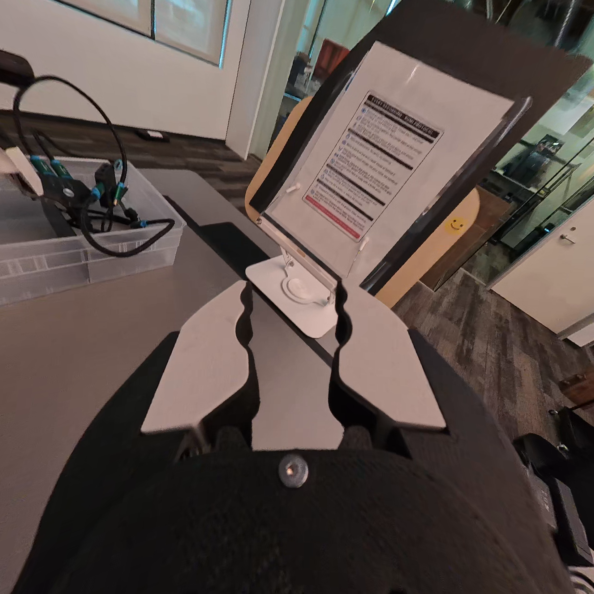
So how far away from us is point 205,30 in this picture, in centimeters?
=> 244.1 cm
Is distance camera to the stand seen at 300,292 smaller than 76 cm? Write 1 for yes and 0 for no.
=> 1
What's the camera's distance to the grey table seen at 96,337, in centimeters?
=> 34.2 cm
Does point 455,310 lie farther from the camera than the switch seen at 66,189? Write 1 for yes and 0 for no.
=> 1
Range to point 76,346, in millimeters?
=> 325 mm
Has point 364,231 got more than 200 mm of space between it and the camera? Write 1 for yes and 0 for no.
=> 1
